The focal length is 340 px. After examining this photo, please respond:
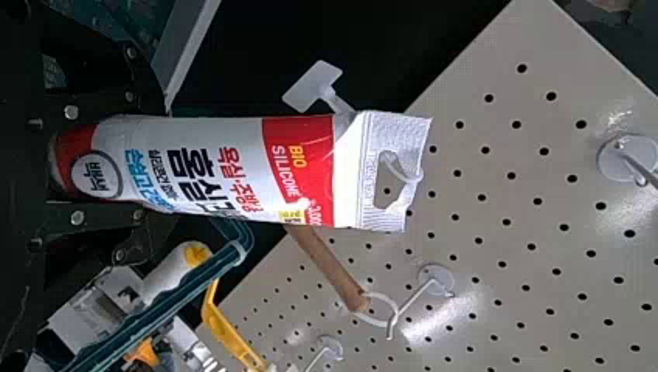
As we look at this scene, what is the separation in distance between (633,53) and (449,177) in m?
0.145

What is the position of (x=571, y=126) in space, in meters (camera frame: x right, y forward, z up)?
(0.175, 0.240, 0.042)

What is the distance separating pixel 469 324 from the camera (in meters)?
0.326

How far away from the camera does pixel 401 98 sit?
30.2cm

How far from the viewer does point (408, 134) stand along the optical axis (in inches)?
3.73

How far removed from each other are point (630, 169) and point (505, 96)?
0.323ft

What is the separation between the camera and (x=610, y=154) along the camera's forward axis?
0.769ft

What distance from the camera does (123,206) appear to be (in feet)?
0.352

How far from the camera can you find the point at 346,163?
9.5 cm

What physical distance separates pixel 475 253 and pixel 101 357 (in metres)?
0.280

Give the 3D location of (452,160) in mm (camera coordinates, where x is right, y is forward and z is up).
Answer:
(103, 282, 21)

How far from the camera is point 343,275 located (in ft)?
0.846

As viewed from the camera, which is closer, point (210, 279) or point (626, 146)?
point (210, 279)

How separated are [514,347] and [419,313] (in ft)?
0.295

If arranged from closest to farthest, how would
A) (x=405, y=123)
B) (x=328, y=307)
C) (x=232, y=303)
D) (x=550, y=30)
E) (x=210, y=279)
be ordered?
(x=405, y=123), (x=210, y=279), (x=550, y=30), (x=328, y=307), (x=232, y=303)

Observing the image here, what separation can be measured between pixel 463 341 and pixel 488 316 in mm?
42

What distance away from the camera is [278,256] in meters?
0.399

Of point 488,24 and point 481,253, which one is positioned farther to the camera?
point 481,253

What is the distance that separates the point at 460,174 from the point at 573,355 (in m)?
0.192

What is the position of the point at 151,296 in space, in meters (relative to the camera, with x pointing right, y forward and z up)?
(-0.179, 0.335, -0.113)

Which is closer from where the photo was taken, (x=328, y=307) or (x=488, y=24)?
(x=488, y=24)

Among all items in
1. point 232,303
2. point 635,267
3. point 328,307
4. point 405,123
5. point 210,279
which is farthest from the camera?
point 232,303

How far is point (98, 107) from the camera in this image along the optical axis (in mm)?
103
